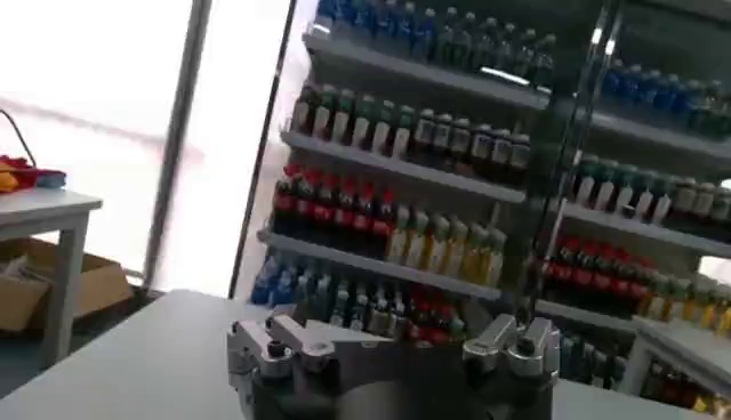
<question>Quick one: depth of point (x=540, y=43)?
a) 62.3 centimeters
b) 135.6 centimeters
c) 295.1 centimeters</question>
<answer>b) 135.6 centimeters</answer>
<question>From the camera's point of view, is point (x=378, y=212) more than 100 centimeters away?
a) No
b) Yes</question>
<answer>b) Yes</answer>
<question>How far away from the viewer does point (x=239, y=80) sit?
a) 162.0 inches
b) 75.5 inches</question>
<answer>b) 75.5 inches</answer>
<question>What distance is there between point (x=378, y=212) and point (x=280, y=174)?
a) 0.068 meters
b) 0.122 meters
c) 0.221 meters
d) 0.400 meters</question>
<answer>d) 0.400 meters</answer>
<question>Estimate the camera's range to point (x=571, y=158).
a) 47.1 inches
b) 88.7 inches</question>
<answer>a) 47.1 inches</answer>
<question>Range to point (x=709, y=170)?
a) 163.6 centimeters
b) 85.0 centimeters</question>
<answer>a) 163.6 centimeters</answer>
